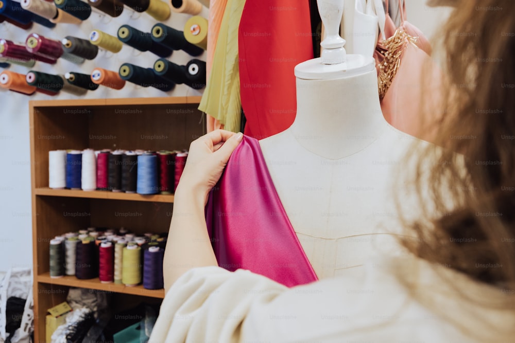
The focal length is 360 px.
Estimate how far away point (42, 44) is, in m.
1.744
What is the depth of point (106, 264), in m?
1.565
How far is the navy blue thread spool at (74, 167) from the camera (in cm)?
161.7
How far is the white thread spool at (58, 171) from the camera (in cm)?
162.3
